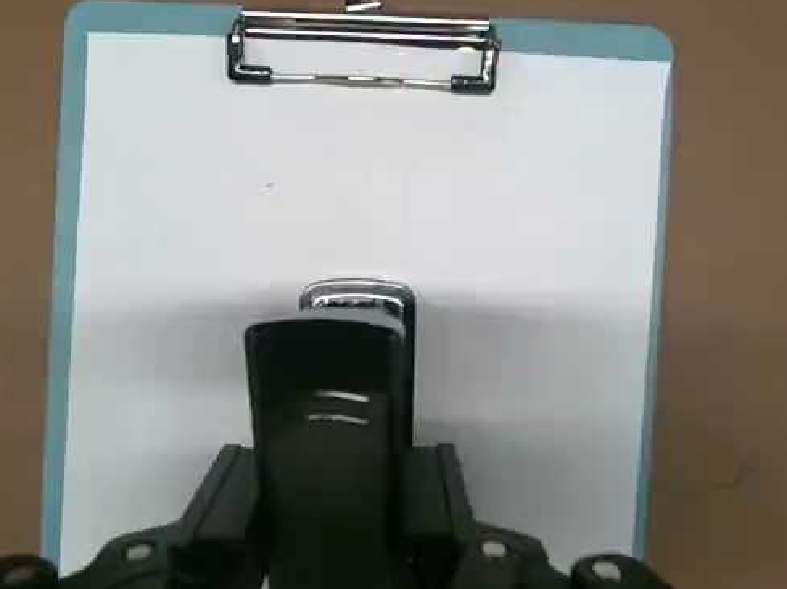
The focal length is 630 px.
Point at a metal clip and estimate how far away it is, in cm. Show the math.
Location: (364, 23)
Edges: (229, 34), (499, 46)
Apparent span = √((499 - 229)² + (46 - 34)²) = 270 px
Real span ≈ 9.5 cm
Distance = focal length × real span / apparent span = 630 × 9.5 / 270 = 22.2 cm
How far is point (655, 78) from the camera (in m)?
0.222
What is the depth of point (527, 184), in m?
0.223
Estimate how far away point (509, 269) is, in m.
0.224
